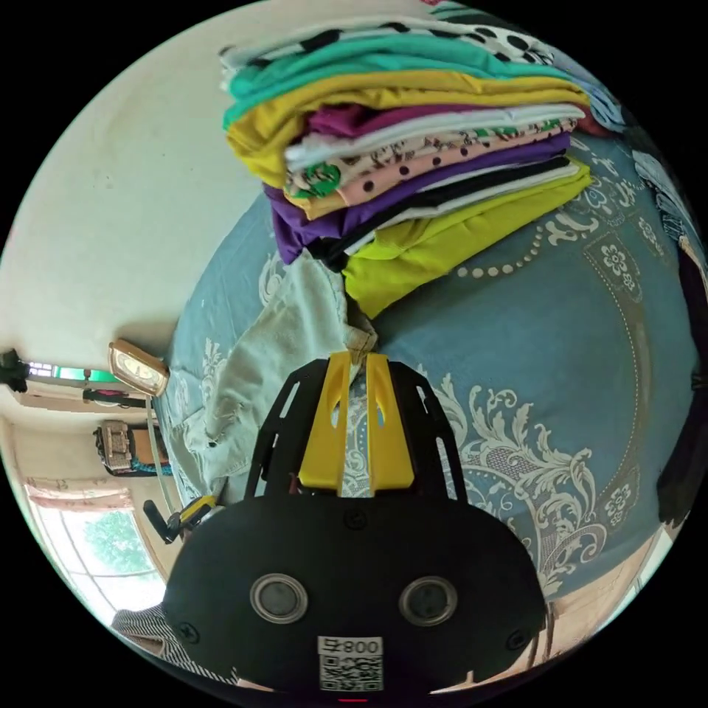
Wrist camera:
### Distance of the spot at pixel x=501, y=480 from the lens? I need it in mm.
158 mm.

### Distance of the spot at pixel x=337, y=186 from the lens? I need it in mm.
97 mm.

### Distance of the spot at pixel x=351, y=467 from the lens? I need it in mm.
247 mm.

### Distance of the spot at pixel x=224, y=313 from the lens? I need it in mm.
448 mm.

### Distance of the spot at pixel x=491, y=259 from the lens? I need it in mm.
176 mm.

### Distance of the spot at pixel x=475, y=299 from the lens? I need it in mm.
186 mm.

